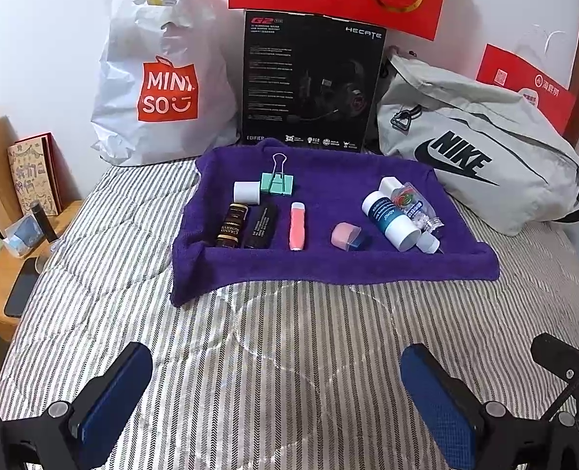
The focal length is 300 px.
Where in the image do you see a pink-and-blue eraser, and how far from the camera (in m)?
(346,235), 0.319 m

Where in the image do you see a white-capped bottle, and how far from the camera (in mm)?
(390,219), 328 mm

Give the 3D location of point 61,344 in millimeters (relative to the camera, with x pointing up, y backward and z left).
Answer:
(-101, -212, 220)

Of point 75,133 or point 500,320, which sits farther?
point 75,133

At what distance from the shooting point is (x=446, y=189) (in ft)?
1.44

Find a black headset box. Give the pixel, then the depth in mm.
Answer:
(313,82), 421 mm

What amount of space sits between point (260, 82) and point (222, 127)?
0.308 ft

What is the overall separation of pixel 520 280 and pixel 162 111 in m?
0.55

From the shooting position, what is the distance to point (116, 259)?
0.30 meters

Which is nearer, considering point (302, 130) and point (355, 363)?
point (355, 363)

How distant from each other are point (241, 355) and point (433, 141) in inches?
16.03

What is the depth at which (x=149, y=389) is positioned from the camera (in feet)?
0.65

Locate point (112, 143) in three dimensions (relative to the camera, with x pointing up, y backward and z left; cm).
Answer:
(15.0, -39.6, 27.5)

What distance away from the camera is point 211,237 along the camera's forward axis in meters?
0.30

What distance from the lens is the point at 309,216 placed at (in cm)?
36.5

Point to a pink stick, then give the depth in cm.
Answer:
[297, 226], 33.2 cm

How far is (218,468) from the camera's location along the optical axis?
6.35 inches

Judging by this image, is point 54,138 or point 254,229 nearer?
point 254,229

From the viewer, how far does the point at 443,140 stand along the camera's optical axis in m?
0.40

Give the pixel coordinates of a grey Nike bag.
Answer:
(476,151)

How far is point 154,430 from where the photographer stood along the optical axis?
0.576 feet

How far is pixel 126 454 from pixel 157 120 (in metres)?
0.39

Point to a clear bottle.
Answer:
(417, 209)
